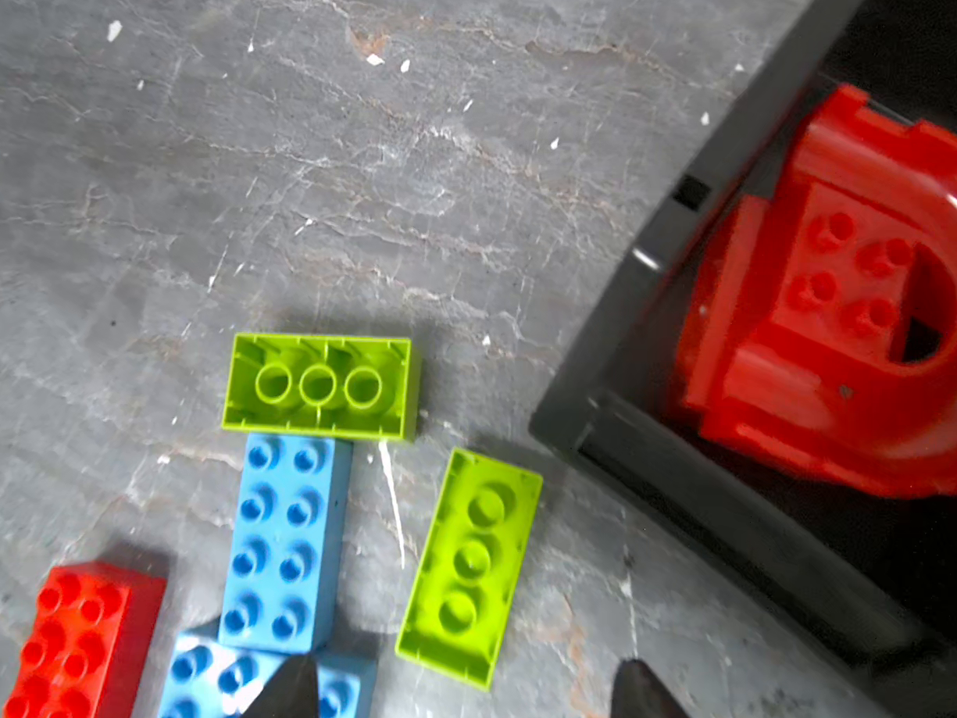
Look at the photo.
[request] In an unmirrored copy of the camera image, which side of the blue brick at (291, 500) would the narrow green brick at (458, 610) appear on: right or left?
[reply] Right
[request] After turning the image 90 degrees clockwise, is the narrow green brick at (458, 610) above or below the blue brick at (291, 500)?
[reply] Below
